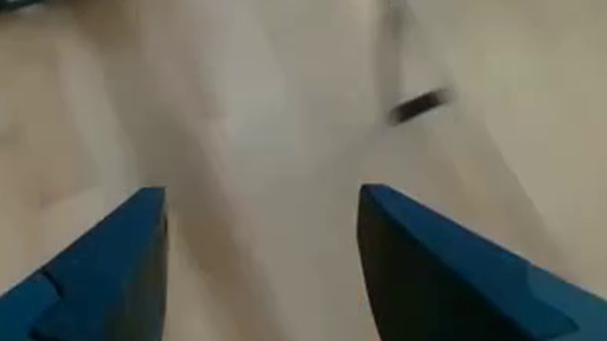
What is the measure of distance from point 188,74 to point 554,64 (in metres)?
0.261

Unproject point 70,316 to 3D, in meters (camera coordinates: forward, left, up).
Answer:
(0.063, 0.023, -0.014)

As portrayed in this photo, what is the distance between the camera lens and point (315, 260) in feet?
1.336

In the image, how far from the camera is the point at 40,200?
44.1 cm

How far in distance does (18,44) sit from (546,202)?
40.4 cm

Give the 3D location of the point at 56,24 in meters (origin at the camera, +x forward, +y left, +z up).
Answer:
(0.482, 0.196, 0.115)

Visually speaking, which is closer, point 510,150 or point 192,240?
point 510,150

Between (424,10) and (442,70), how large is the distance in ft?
0.096

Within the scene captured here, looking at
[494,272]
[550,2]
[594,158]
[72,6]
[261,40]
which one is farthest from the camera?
[72,6]

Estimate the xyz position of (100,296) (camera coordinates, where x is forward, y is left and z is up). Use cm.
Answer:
(6.7, 2.2, -1.3)

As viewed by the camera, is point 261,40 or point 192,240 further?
point 261,40

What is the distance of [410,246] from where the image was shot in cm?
8.8

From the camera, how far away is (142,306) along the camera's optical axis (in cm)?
8.1

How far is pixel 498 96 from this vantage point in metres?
0.267

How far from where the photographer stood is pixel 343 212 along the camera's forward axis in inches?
16.28

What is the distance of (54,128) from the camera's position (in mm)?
456

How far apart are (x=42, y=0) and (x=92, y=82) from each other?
0.095m

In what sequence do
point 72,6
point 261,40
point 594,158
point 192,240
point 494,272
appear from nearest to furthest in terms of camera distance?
1. point 494,272
2. point 594,158
3. point 192,240
4. point 261,40
5. point 72,6

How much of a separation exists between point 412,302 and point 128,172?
376 millimetres

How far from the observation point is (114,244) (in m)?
0.080

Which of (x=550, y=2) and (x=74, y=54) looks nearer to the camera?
(x=550, y=2)

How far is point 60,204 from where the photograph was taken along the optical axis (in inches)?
17.24

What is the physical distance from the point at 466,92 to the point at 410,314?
0.633ft
